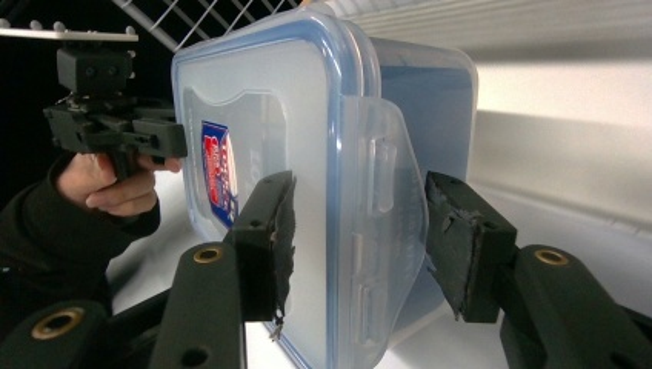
The surface at column 191, row 143 sits 22.3 centimeters from the camera.
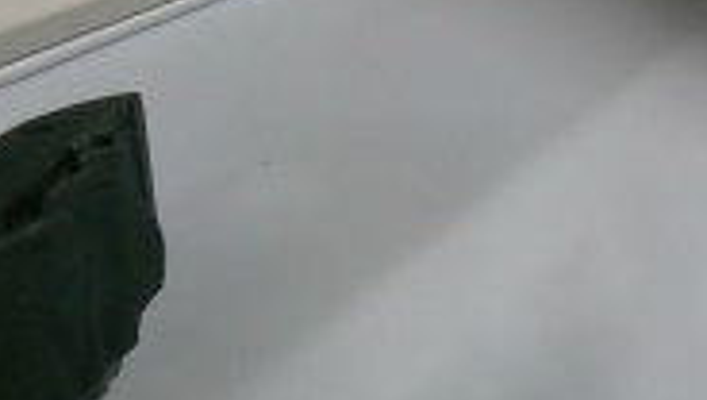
The surface at column 605, row 190 sits 20.5 centimeters from the camera.
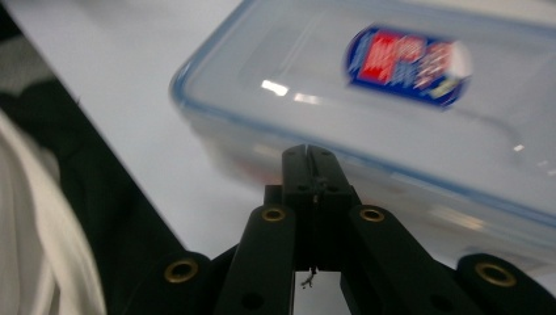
The surface at column 171, row 16 sits 28.5 centimeters from the camera.
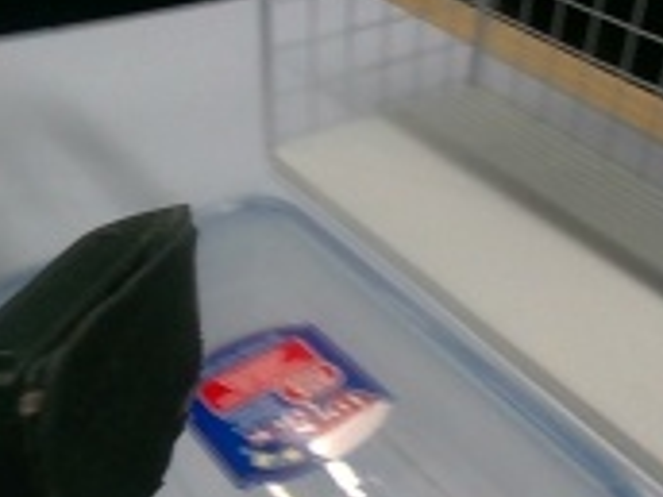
The surface at column 530, row 283 sits 37.3 centimeters from the camera.
